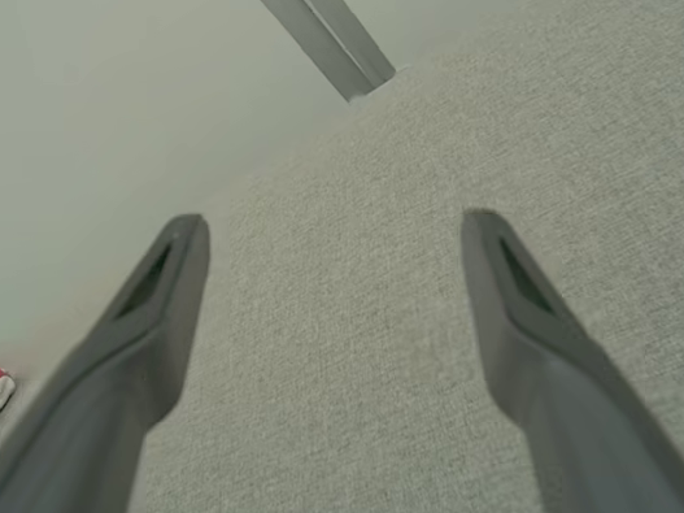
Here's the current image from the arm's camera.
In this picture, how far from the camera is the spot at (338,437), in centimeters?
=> Roughly 26.7 centimeters.
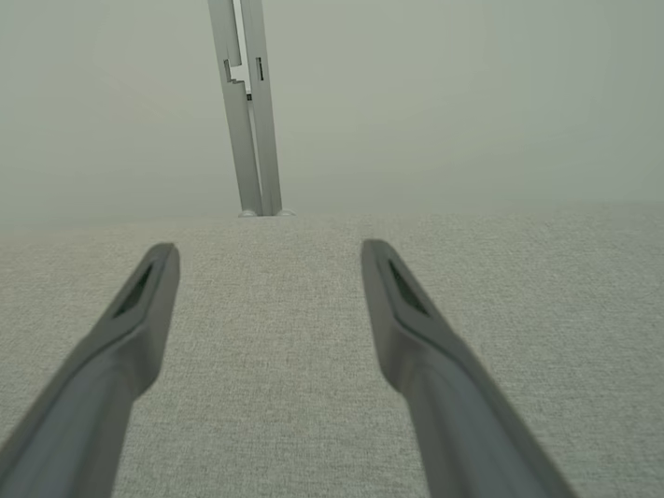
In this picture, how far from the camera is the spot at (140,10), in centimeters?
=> Roughly 66.5 centimeters.
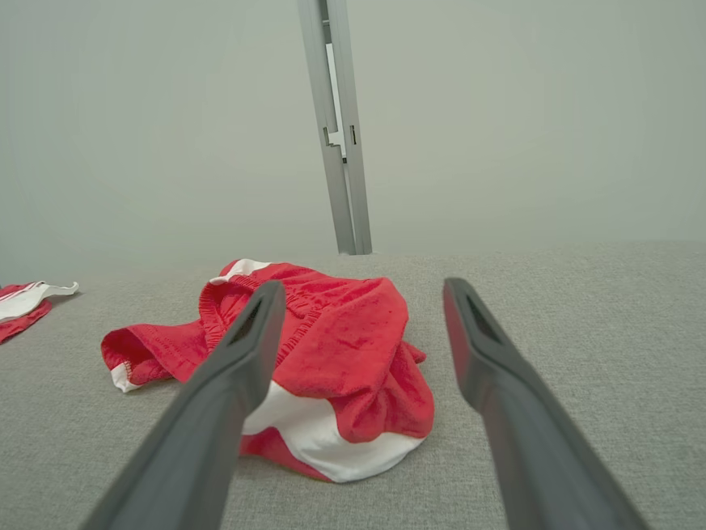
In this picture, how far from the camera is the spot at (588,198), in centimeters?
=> Roughly 73.9 centimeters.
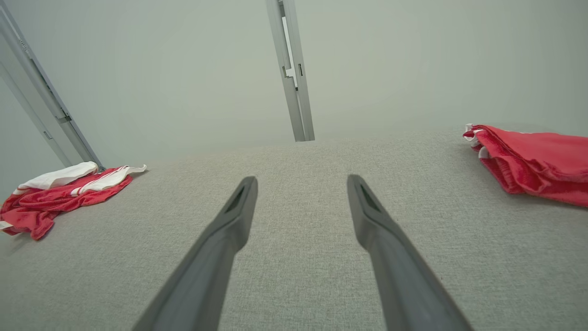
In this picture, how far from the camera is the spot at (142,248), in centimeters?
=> Roughly 29.6 centimeters.
